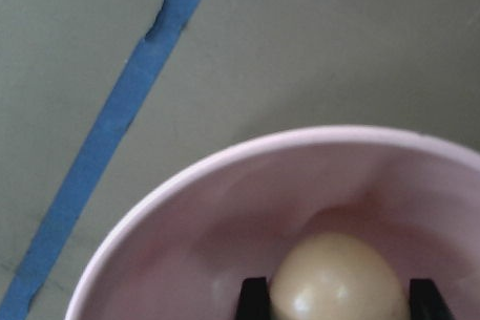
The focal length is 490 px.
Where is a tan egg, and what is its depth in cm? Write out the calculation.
Position in the image: (339, 304)
Endpoints: (271, 309), (409, 306)
Size in pixels = sqrt((409 - 271)**2 + (309 - 306)**2) = 138 px
Actual size ~ 3.9 cm
Distance = focal length * actual size / size in pixels = 490 * 3.9 / 138 = 13.8 cm
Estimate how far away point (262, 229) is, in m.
0.155
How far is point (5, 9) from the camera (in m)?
0.151
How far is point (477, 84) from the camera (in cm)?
15.2
